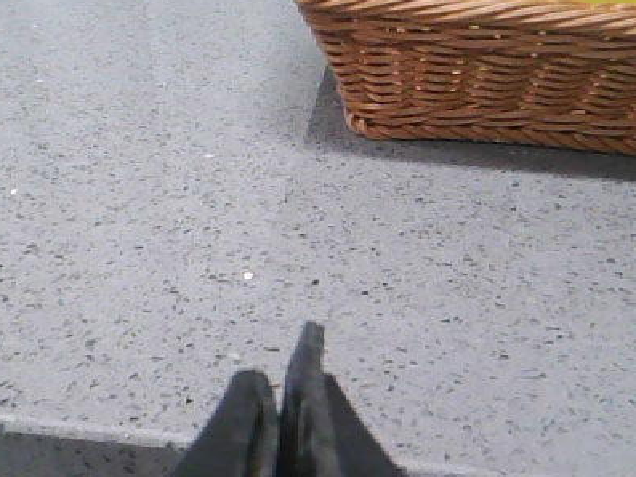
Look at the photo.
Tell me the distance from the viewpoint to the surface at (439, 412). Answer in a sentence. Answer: The depth of the surface at (439, 412) is 196 millimeters.
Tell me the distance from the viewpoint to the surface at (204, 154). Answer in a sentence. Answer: The depth of the surface at (204, 154) is 315 millimeters.
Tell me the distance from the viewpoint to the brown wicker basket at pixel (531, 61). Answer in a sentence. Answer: The depth of the brown wicker basket at pixel (531, 61) is 286 millimeters.
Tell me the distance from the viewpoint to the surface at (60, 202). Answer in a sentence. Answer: The depth of the surface at (60, 202) is 276 millimeters.
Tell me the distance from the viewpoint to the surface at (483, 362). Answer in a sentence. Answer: The depth of the surface at (483, 362) is 213 millimeters.
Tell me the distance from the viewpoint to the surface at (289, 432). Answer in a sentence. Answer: The depth of the surface at (289, 432) is 106 millimeters.
